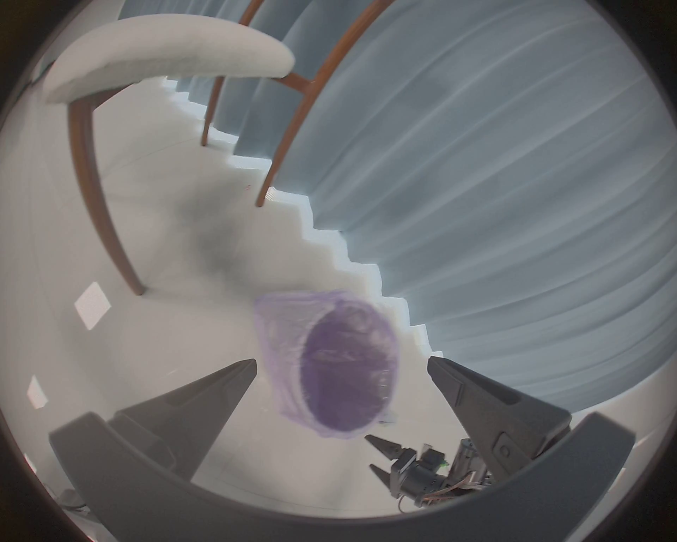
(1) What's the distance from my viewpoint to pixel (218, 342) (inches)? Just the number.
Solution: 14.1
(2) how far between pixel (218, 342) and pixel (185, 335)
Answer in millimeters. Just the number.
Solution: 77
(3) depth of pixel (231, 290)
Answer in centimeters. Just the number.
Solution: 42.1
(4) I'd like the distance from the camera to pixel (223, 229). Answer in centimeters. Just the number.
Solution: 46.0
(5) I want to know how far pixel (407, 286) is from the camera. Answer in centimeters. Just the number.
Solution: 61.8
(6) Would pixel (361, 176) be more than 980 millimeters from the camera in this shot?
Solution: no
